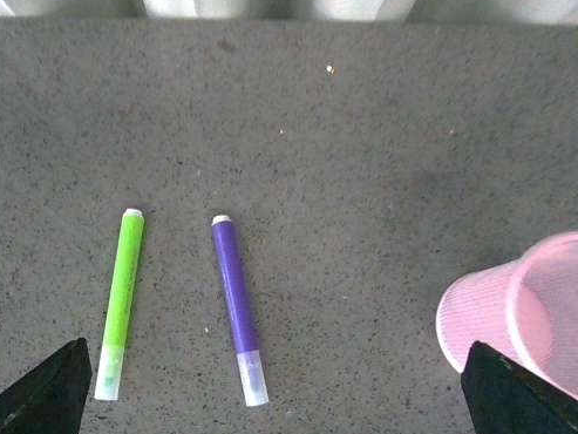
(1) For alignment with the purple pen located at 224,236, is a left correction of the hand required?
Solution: yes
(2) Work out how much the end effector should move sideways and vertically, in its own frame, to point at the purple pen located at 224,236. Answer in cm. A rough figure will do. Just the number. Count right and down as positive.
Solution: [-1, 8]
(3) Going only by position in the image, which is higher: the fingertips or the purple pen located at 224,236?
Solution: the purple pen located at 224,236
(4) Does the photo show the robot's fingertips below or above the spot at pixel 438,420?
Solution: above
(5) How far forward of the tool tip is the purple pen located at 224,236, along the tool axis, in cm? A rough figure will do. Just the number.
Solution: 21
